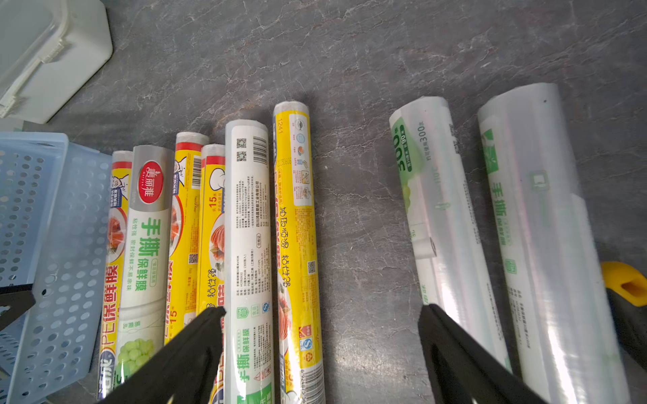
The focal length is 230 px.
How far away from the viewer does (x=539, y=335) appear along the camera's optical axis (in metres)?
0.148

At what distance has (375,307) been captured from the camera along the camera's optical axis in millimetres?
218

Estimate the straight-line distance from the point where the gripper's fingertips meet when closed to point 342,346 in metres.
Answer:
0.157

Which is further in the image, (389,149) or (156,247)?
(156,247)

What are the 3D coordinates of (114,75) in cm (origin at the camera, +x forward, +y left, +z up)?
(42.4, 38.4, 21.2)

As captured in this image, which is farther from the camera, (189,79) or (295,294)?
(189,79)

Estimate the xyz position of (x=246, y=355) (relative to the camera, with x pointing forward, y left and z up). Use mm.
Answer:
(208, 66, -136)

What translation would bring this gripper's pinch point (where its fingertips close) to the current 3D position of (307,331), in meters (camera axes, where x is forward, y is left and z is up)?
(0.109, 0.010, -0.063)

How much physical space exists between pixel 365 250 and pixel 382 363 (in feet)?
0.315

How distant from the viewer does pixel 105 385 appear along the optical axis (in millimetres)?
263

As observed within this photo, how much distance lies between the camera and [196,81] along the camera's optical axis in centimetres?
34.4

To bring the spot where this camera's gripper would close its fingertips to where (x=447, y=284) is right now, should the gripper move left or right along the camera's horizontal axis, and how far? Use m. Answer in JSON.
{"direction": "right", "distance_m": 0.093}

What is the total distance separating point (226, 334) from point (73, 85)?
0.561 m

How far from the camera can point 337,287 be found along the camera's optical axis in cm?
23.3

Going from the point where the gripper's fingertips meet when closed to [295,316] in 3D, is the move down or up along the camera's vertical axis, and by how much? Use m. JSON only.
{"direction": "down", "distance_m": 0.051}

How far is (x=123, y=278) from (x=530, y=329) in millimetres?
389

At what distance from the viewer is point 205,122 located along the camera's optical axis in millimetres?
325

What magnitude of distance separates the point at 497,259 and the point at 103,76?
675mm

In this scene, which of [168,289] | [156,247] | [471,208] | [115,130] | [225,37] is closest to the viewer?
[471,208]

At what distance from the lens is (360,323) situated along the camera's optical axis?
22.1 centimetres

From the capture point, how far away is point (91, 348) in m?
0.331

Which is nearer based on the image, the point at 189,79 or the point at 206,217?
the point at 206,217

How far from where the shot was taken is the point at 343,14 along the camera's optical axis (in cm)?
27.2

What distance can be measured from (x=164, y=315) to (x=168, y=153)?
19.3cm

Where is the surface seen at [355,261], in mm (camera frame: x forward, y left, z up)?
(230, -37, -62)

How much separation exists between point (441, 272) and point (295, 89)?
9.53 inches

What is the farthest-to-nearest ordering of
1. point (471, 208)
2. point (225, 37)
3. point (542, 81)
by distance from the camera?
point (225, 37) → point (542, 81) → point (471, 208)
